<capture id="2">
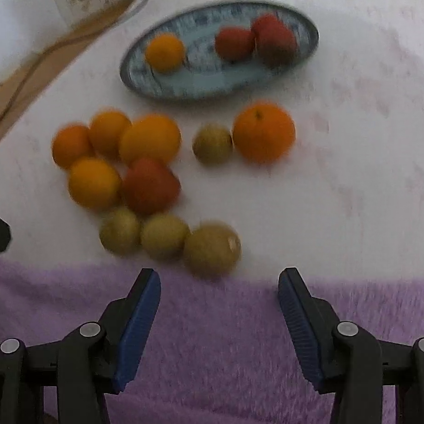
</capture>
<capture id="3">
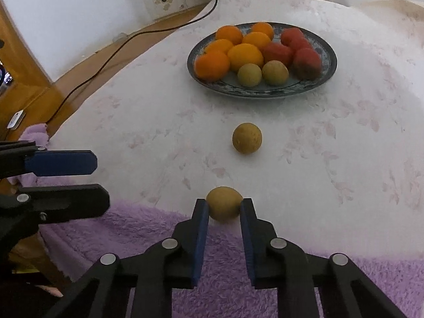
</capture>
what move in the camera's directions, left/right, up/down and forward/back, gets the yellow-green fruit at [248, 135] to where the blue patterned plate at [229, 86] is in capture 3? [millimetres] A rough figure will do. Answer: left by 12 millimetres, up by 56 millimetres, forward by 53 millimetres
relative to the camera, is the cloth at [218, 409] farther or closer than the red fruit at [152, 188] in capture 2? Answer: closer
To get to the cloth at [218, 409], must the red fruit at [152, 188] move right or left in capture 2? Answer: right
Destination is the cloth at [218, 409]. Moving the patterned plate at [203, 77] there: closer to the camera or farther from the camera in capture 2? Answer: closer
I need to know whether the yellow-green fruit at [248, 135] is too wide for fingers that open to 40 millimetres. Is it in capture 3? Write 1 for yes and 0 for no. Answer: 0
